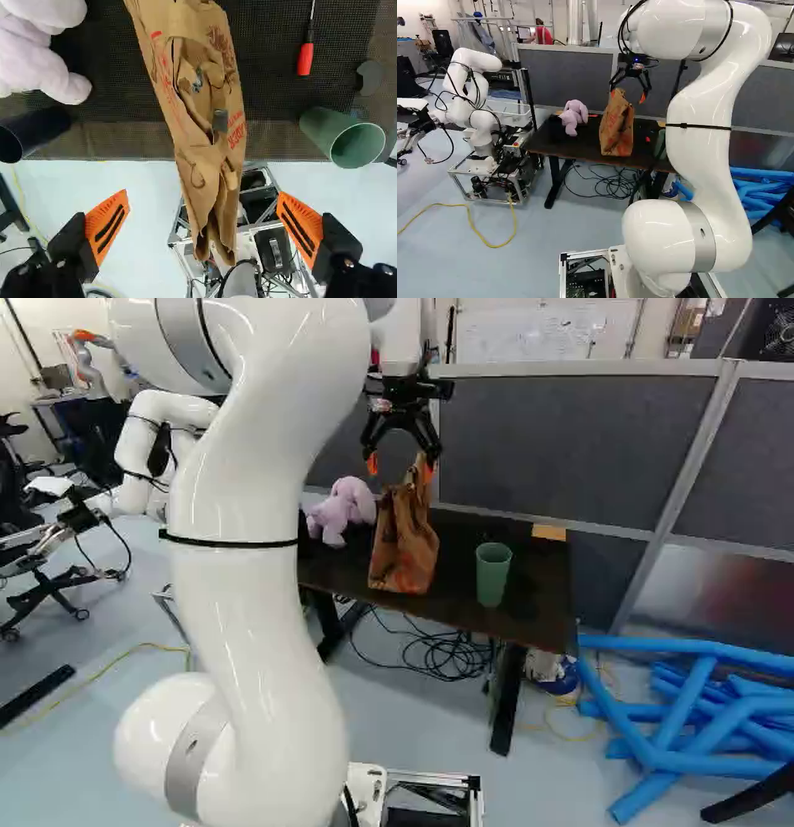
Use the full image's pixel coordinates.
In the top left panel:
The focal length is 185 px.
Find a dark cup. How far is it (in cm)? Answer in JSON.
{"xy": [24, 134], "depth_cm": 36.2}
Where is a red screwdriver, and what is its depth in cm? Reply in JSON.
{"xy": [305, 57], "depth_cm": 38.4}
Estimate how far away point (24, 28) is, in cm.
30.9
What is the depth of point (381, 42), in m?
0.38
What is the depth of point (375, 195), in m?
1.23
